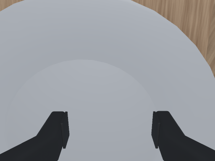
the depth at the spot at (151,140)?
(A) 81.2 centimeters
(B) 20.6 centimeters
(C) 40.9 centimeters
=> (B)
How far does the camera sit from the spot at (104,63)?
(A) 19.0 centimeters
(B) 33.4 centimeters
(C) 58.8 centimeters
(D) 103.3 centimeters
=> (A)
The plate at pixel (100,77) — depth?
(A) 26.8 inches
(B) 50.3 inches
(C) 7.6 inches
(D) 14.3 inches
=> (C)
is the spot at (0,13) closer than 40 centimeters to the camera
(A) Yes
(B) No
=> (A)
